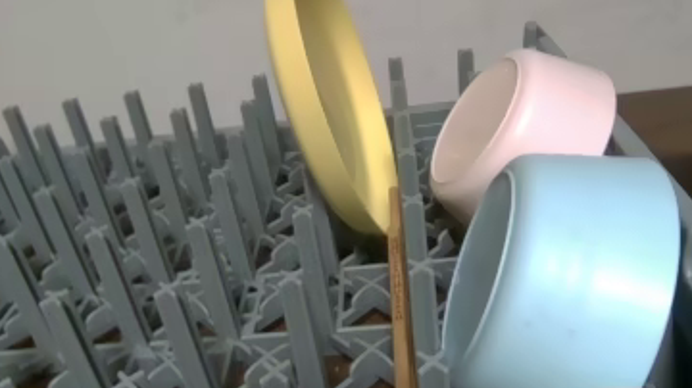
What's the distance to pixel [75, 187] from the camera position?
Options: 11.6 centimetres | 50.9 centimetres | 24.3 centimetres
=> 50.9 centimetres
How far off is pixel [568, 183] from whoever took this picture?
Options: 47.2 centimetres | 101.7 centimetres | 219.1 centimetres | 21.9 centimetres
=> 21.9 centimetres
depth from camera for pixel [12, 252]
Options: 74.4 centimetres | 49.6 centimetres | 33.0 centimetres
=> 33.0 centimetres
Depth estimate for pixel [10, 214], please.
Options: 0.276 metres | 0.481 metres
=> 0.481 metres
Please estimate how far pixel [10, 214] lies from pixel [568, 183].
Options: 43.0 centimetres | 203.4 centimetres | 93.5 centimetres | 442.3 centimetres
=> 43.0 centimetres
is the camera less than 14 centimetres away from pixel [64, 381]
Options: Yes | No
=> No
